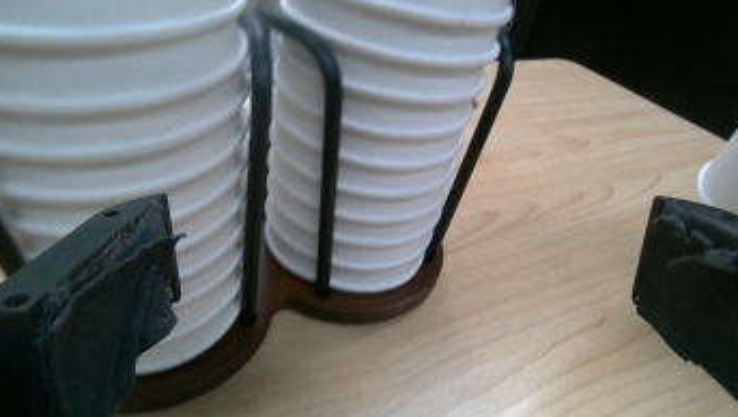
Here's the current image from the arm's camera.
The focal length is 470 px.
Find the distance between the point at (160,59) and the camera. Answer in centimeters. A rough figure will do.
Roughly 11 centimeters from the viewpoint.

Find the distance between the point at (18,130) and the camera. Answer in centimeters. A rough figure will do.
Roughly 11 centimeters from the viewpoint.

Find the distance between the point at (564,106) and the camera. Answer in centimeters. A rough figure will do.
Roughly 49 centimeters from the viewpoint.

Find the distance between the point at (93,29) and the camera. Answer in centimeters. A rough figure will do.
Roughly 10 centimeters from the viewpoint.

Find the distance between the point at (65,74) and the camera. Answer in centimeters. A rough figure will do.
Roughly 10 centimeters from the viewpoint.

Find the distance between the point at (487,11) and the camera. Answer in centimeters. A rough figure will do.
Roughly 16 centimeters from the viewpoint.

